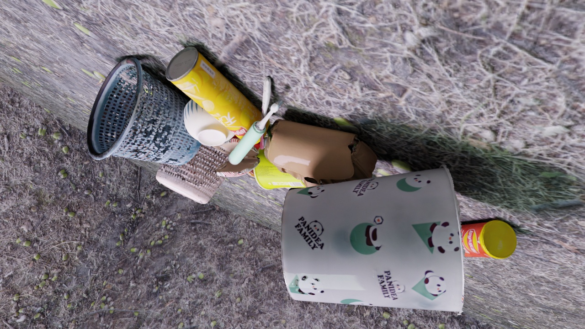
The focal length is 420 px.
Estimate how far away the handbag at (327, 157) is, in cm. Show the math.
Edge pixels: (264, 147), (374, 168)
Real size across the view ≈ 20.5 cm
Apparent size = sqrt((374 - 264)^2 + (168 - 147)^2) = 112 px
Distance from the camera = focal length * real size / apparent size = 420 * 20.5 / 112 = 76.9 cm
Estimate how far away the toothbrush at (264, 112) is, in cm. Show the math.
Edge pixels: (268, 76), (262, 148)
Real size across the view ≈ 12.8 cm
Apparent size = sqrt((268 - 262)^2 + (148 - 76)^2) = 72 px
Distance from the camera = focal length * real size / apparent size = 420 * 12.8 / 72 = 74.7 cm
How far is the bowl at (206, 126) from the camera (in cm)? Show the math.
Edge pixels: (185, 105), (228, 140)
Real size across the view ≈ 11.4 cm
Apparent size = sqrt((228 - 185)^2 + (140 - 105)^2) = 55 px
Distance from the camera = focal length * real size / apparent size = 420 * 11.4 / 55 = 87.1 cm
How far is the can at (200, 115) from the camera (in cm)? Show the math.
Edge pixels: (186, 104), (231, 138)
Real size across the view ≈ 12.7 cm
Apparent size = sqrt((231 - 186)^2 + (138 - 104)^2) = 56 px
Distance from the camera = focal length * real size / apparent size = 420 * 12.7 / 56 = 95.2 cm
